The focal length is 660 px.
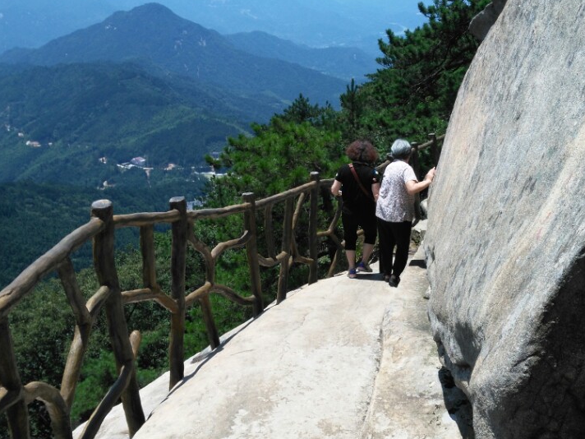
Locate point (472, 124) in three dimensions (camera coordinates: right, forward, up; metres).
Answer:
(1.31, 4.75, 0.69)

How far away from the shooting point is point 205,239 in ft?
64.2

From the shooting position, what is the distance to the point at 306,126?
14853 millimetres

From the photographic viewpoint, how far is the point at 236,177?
50.0 ft

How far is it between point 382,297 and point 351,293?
0.37 meters

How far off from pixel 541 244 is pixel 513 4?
2.68m

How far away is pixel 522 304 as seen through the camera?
7.67 feet

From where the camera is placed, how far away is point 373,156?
702 cm

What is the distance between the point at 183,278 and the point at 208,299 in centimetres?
61

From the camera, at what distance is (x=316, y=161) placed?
14196 millimetres

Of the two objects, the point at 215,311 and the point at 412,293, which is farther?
the point at 215,311

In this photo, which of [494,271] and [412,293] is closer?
[494,271]

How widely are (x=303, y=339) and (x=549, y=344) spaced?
10.9ft

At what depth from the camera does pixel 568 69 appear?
9.29 feet

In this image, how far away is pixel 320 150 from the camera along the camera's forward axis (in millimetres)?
14211

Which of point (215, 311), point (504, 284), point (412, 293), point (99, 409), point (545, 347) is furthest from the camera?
point (215, 311)

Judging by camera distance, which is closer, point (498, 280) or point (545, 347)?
point (545, 347)

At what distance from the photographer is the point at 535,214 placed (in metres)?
2.62

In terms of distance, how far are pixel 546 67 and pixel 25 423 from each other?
306 centimetres

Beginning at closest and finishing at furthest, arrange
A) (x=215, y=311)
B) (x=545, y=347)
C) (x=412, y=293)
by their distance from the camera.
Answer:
(x=545, y=347) → (x=412, y=293) → (x=215, y=311)

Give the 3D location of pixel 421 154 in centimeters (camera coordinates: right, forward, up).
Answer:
(263, 1332, 131)

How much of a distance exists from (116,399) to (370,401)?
5.30 feet

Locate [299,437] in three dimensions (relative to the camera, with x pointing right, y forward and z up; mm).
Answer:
(43, 4004, -1324)
